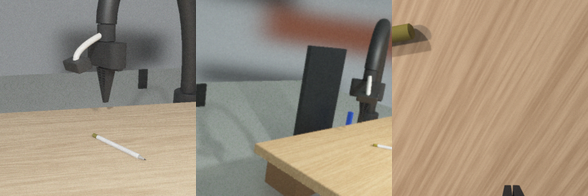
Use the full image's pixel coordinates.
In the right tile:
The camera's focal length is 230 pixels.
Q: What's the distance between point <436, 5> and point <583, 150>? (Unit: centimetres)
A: Around 13.7 centimetres
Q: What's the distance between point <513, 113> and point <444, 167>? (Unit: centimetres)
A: Around 6.5 centimetres
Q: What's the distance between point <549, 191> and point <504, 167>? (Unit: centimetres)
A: Around 4.0 centimetres
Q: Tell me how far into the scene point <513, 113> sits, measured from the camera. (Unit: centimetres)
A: Around 15.8 centimetres
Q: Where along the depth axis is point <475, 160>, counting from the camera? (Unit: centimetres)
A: Around 16.9 centimetres
